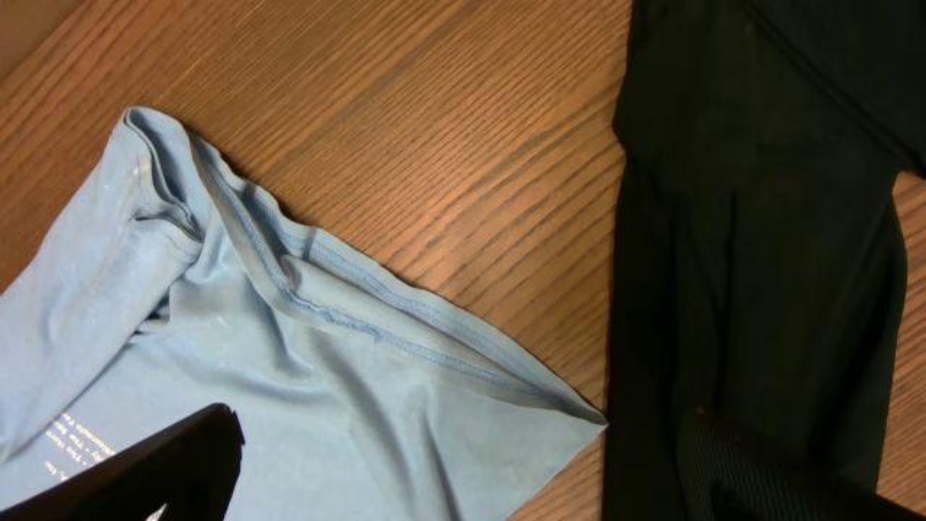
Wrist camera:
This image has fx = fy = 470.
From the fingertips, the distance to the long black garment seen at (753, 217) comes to 229 mm.
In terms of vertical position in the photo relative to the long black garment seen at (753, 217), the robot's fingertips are further down.
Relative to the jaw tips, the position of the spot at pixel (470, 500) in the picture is lower.
